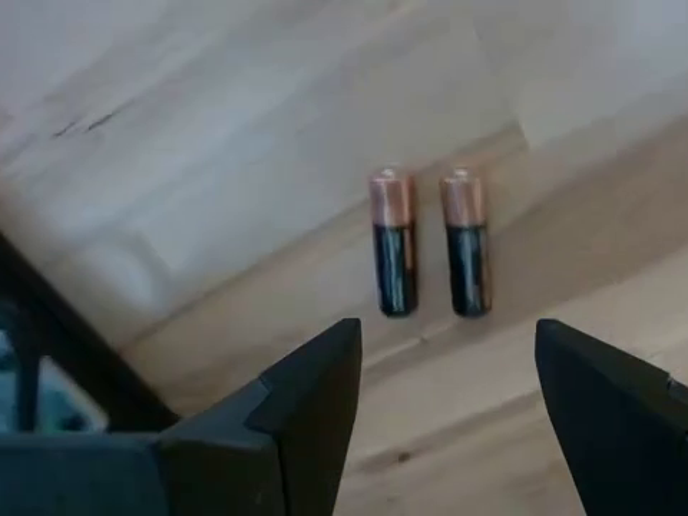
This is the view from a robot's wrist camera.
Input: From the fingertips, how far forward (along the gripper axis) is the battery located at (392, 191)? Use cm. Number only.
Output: 4.8
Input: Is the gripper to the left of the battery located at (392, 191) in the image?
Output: No
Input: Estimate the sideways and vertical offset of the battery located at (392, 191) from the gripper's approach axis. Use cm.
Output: 1.7 left and 2.6 up
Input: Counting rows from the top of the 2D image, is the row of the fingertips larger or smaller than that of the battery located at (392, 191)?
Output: Larger
